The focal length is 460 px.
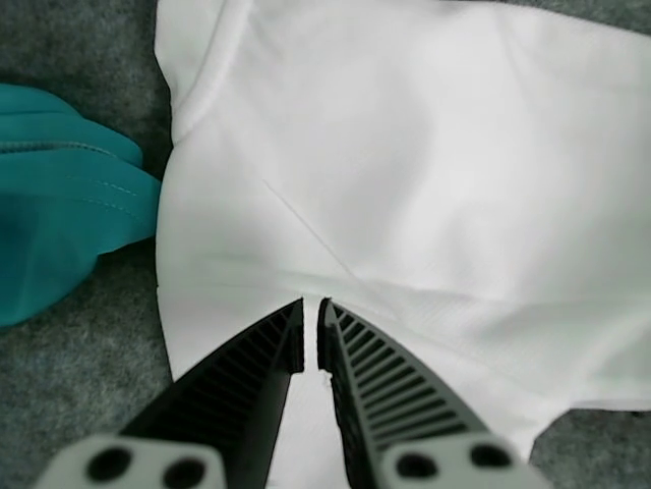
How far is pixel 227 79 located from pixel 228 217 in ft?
0.160

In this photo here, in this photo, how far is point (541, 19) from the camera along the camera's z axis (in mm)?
161

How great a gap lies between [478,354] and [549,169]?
71 mm

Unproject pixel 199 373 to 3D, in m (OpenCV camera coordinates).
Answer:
(-0.025, 0.028, 0.097)

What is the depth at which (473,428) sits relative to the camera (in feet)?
0.267

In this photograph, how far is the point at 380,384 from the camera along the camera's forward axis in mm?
93

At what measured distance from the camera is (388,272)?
165 mm

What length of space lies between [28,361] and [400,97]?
16.4cm

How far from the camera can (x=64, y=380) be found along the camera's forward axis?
168mm

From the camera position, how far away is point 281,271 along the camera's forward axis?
0.539ft

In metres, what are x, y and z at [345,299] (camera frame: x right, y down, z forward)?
(0.010, 0.021, 0.165)

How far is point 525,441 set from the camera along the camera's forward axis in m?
0.161

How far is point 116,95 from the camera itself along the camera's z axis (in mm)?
168

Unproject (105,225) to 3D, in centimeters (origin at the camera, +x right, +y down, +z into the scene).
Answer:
(-6.8, -0.5, 14.9)

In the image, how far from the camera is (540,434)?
0.167 m

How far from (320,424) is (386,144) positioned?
0.102 meters

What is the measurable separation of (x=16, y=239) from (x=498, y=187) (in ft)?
0.535

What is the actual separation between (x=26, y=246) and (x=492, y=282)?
0.157m
